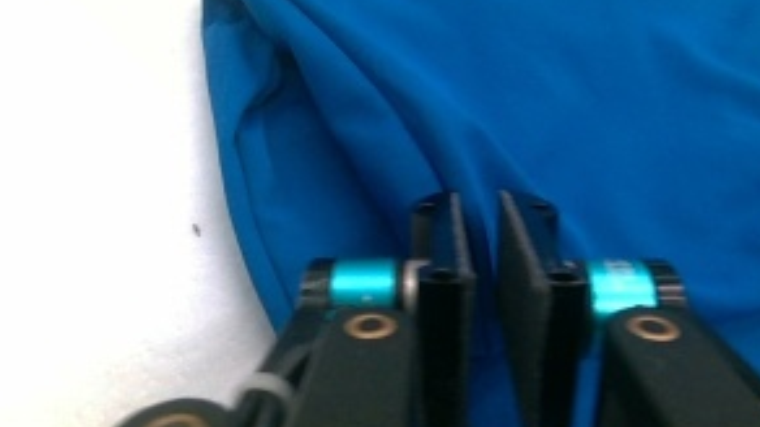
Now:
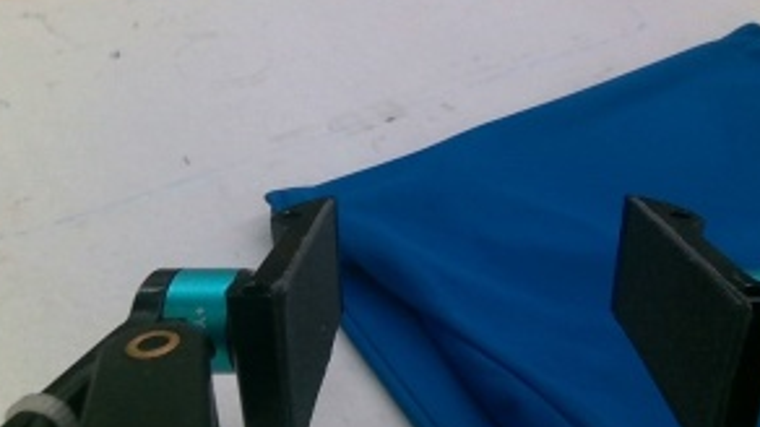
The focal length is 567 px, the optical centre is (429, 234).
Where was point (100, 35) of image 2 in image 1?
out of view
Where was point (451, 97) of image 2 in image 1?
out of view
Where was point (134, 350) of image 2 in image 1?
on the gripper
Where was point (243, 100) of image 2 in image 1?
out of view
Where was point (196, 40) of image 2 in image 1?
out of view
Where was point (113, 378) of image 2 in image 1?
on the gripper
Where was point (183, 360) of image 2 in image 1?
on the gripper
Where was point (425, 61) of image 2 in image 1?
out of view
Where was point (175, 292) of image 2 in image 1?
on the gripper
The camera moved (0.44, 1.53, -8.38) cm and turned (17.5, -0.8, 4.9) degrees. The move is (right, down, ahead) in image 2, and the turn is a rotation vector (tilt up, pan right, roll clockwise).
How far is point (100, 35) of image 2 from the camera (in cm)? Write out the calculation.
In image 1: out of view, so can't triangulate
Depth by eye ≈ 30.5 cm
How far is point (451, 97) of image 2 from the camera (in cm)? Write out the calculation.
In image 1: out of view, so can't triangulate
Depth by eye ≈ 29.5 cm
